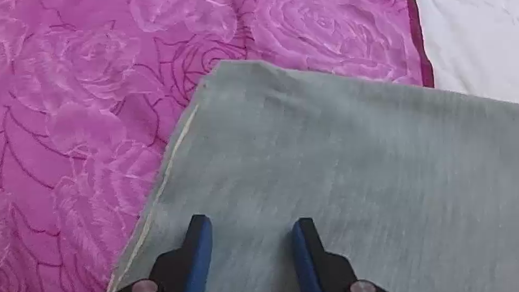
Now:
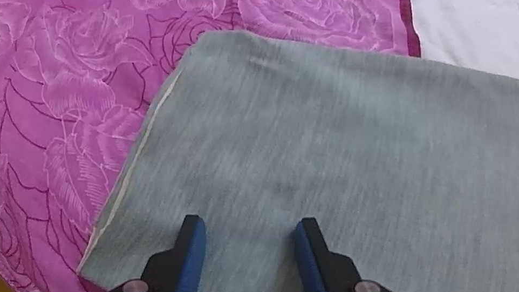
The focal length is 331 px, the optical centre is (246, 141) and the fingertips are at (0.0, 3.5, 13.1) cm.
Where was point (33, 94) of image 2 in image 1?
[35, 126]
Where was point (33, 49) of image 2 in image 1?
[33, 73]
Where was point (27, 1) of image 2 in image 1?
[23, 17]
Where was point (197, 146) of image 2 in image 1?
[217, 190]
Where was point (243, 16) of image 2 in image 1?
[256, 41]
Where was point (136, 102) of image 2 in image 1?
[150, 138]
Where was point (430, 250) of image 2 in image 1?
[452, 285]
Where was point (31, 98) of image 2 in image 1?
[34, 130]
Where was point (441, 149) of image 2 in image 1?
[459, 180]
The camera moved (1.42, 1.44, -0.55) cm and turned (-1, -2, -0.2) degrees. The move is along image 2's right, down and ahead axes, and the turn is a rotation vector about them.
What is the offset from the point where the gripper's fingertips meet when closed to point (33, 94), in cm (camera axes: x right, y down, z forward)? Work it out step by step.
In image 1: (35, 126)
Lens distortion: too large to triangulate
Estimated depth ~ 14.6 cm
Right of the camera ~ -11.2 cm
Down from the camera ~ -2.5 cm
From the fingertips = (right, down, depth) - fingertips = (-11.2, -2.5, 14.6) - (0.0, 3.5, 13.1) = (-11.2, -6.0, 1.5) cm
Is that point where the fingertips would close? no
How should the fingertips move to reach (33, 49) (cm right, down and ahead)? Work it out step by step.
In image 1: (33, 73)
Lens distortion: too large to triangulate
Estimated depth ~ 16.2 cm
Right of the camera ~ -12.7 cm
Down from the camera ~ -5.5 cm
From the fingertips = (right, down, depth) - fingertips = (-12.7, -5.5, 16.2) - (0.0, 3.5, 13.1) = (-12.7, -9.0, 3.1) cm
Is that point where the fingertips would close? no
